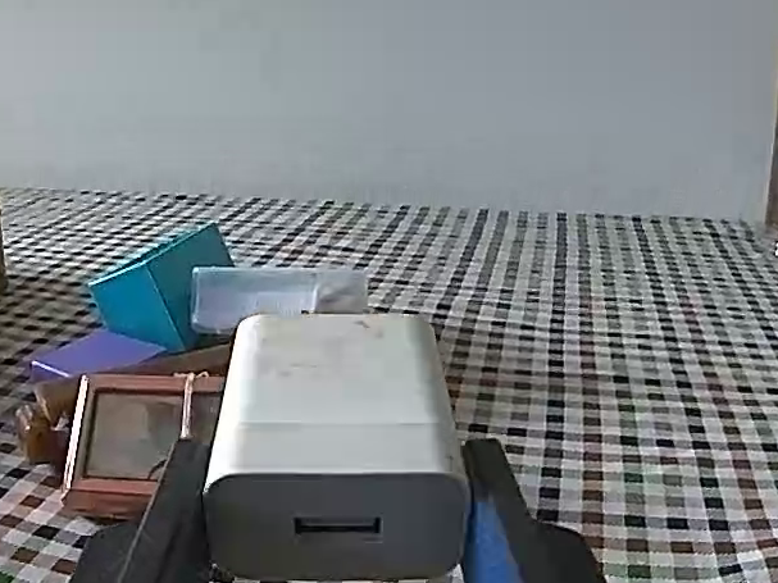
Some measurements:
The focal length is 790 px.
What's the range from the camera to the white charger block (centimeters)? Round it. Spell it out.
Ten centimetres.
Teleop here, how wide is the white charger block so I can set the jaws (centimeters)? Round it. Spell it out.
Three centimetres.
